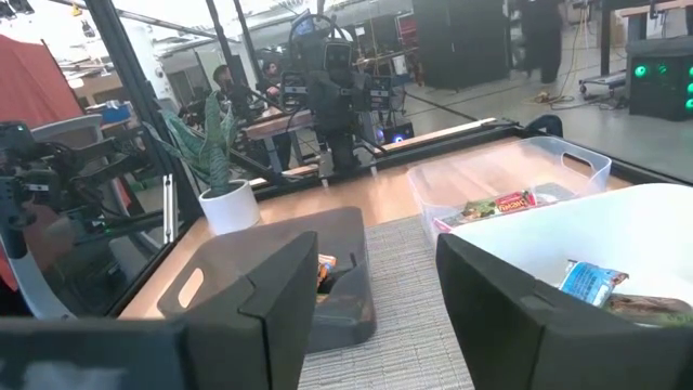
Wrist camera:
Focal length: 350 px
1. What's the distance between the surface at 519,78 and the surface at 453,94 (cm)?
83.0
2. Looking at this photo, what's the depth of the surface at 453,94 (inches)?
169.2
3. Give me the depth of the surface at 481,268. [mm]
79
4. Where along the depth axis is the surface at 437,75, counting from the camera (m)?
4.199
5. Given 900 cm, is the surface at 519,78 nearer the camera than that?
Yes.
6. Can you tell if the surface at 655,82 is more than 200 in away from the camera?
No.
